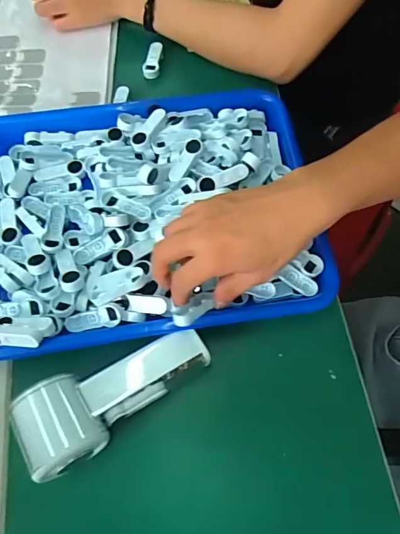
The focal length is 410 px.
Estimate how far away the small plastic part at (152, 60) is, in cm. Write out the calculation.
Edge pixels: (155, 41), (149, 80)
Physical size ≈ 4.7 cm
Apparent size = sqrt((155 - 149)^2 + (80 - 41)^2) = 39 px
Distance = focal length * physical size / apparent size = 410 * 4.7 / 39 = 49.4 cm
